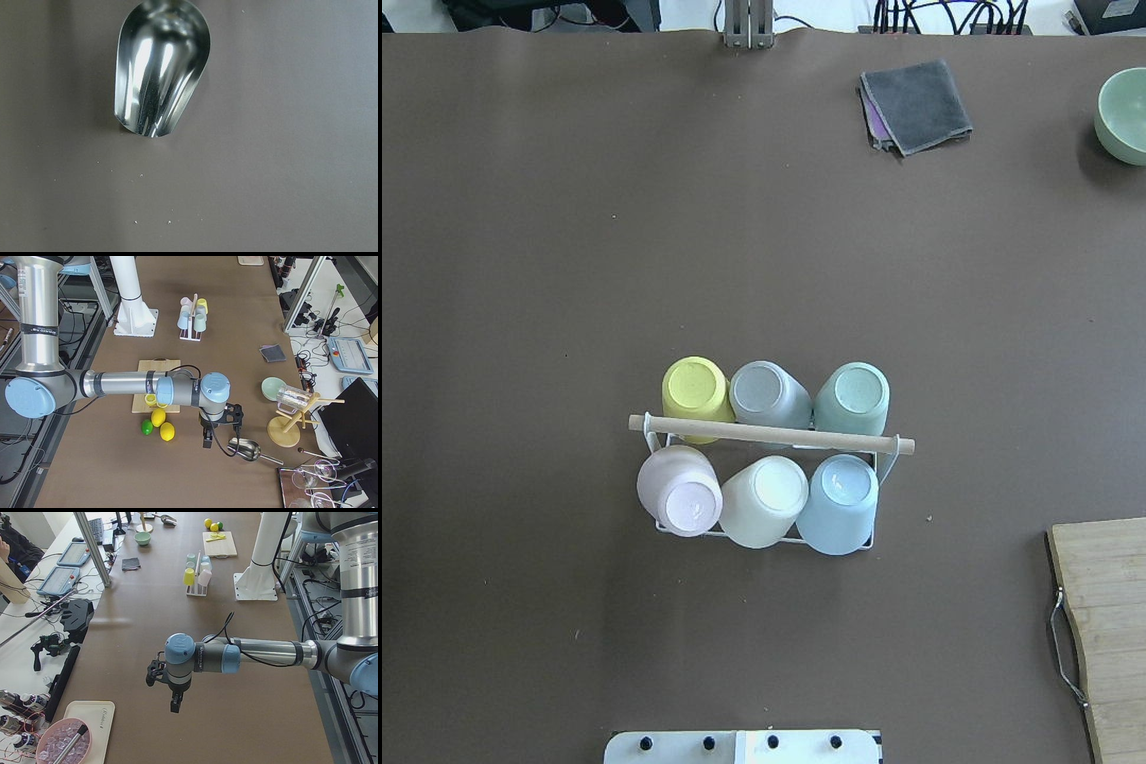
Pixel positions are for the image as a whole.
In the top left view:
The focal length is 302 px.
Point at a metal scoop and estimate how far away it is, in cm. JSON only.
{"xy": [159, 65], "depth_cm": 33.2}
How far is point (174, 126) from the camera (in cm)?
33.6
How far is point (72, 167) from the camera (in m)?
0.354
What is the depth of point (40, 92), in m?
0.353
